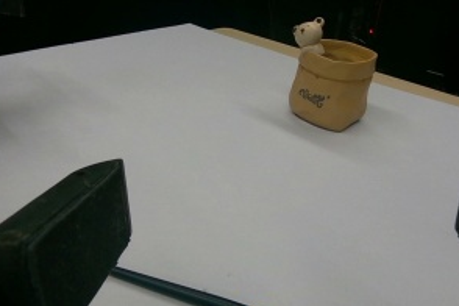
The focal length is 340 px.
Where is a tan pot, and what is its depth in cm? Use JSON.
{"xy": [333, 74], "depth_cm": 32.8}
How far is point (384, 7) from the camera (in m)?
2.01
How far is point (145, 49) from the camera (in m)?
0.57
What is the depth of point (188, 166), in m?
0.30
